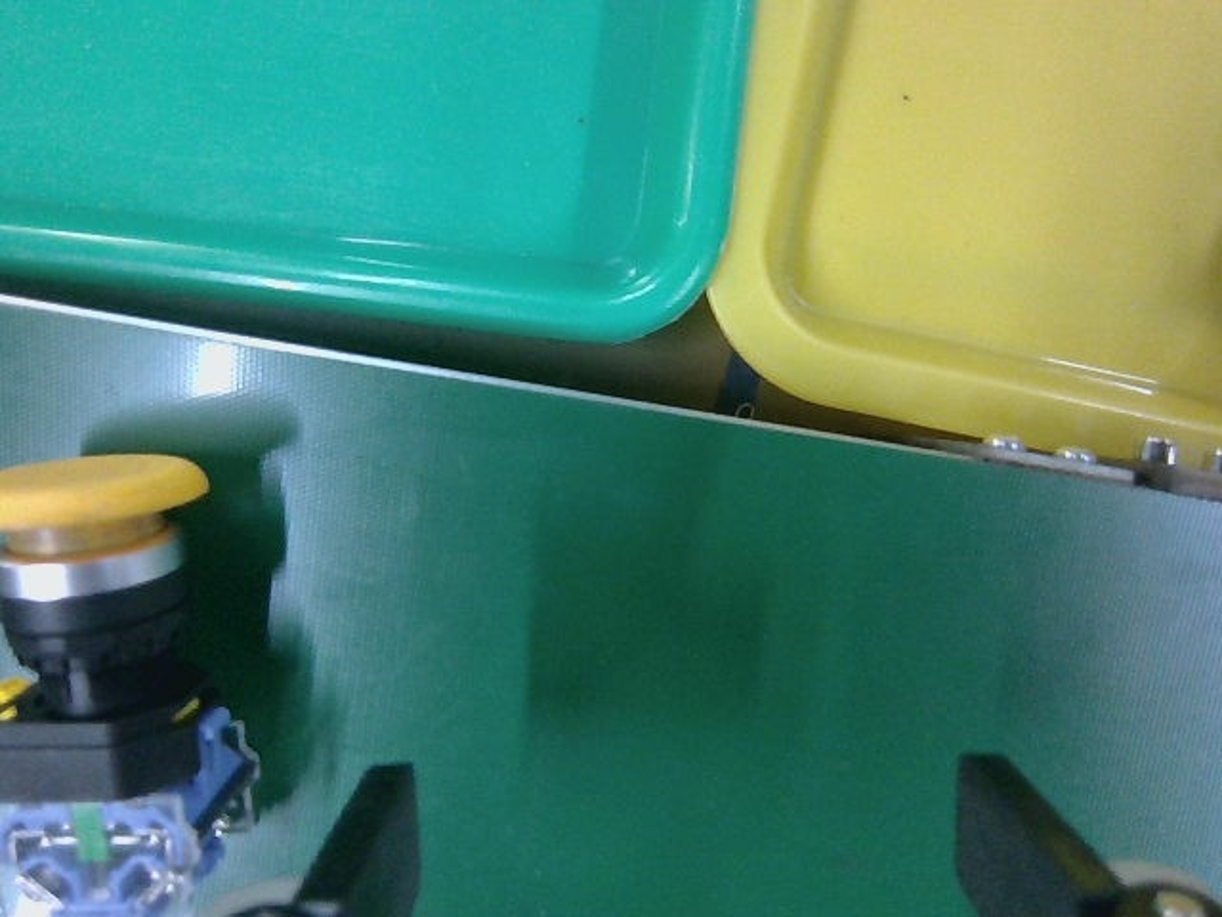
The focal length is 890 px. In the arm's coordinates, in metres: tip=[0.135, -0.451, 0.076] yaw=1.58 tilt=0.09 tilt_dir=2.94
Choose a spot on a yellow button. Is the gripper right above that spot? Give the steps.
Yellow button: pixel (96, 488)
Where the gripper would land: (676, 759)
Error right in the image ≈ -0.094 m
Error up in the image ≈ 0.056 m
Image right, in the arm's axes = (cos(yaw), sin(yaw)) = (cos(1.58), sin(1.58)) = (-0.009, 1.000)
Image up, in the arm's axes = (-sin(yaw), cos(yaw)) = (-1.000, -0.009)
Move = error right * image right + error up * image up = -0.094 * (-0.009, 1.000) + 0.056 * (-1.000, -0.009) = (-0.055, -0.095) m
Goal = tip + move = (0.135, -0.451) + (-0.055, -0.095) = (0.080, -0.546) m
Distance to move = sqrt((-0.055)^2 + (-0.095)^2) = 0.110 m
Lined up (within 0.02 m)? 0.110 >= 0.02, so no
